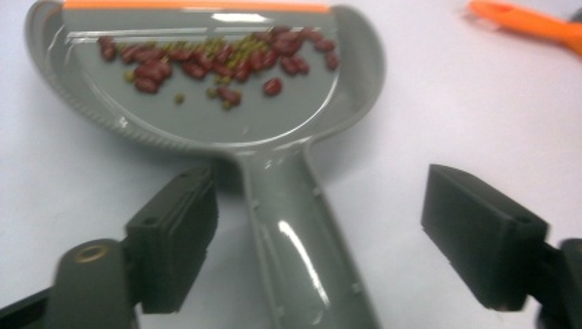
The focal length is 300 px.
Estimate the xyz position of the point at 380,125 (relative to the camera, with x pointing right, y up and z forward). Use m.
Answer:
(0.055, 0.023, 0.179)

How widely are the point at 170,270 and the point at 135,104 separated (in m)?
0.116

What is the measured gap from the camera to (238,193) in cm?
13.7

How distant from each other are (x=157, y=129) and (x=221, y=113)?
1.32 inches

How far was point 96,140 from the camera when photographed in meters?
0.138

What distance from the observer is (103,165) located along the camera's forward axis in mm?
133

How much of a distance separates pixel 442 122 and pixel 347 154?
0.245 feet

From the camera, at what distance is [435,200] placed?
0.287 feet

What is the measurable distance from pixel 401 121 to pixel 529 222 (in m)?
0.129

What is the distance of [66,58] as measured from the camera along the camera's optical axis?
0.157 meters

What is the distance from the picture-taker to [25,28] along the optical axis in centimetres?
15.6

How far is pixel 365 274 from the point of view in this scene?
12.9cm

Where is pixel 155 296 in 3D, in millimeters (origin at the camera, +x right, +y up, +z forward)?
(-30, -30, 66)

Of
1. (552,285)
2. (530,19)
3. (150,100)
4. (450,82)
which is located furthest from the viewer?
(530,19)

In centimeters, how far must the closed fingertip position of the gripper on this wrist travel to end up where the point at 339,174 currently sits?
4.4

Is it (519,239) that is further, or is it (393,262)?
(393,262)

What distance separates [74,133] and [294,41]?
13.5 centimetres

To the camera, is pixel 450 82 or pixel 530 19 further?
pixel 530 19

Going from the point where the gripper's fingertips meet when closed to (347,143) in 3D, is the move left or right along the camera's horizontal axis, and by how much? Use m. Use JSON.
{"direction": "right", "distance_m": 0.022}

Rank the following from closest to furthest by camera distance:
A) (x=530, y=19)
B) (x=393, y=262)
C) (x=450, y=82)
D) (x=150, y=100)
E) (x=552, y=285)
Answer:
(x=552, y=285) < (x=393, y=262) < (x=150, y=100) < (x=450, y=82) < (x=530, y=19)

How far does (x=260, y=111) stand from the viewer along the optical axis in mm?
166

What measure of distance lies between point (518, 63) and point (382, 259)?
0.224m

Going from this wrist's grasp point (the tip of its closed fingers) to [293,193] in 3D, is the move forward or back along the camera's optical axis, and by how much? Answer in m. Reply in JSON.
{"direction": "forward", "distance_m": 0.026}

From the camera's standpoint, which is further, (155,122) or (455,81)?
(455,81)

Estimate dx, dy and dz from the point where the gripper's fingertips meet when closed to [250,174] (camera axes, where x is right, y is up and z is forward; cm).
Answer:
(-2.9, 0.2, 2.8)

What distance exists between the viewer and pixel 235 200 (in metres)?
0.135

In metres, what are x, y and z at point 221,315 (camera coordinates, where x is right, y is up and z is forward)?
(-0.026, -0.057, 0.111)
